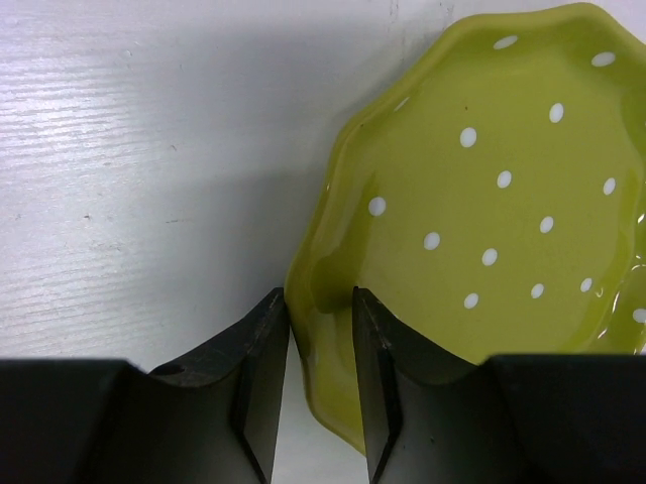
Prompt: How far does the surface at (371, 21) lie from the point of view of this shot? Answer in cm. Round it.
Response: The camera is 13 cm from the surface at (371, 21).

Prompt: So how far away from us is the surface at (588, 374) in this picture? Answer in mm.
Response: It's 33 mm away.

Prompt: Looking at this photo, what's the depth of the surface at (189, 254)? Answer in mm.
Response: Its depth is about 133 mm.

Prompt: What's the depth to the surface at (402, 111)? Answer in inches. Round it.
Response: About 5 in from the camera.

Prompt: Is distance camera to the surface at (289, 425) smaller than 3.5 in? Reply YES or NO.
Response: NO.

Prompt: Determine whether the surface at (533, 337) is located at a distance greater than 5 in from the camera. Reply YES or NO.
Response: YES.

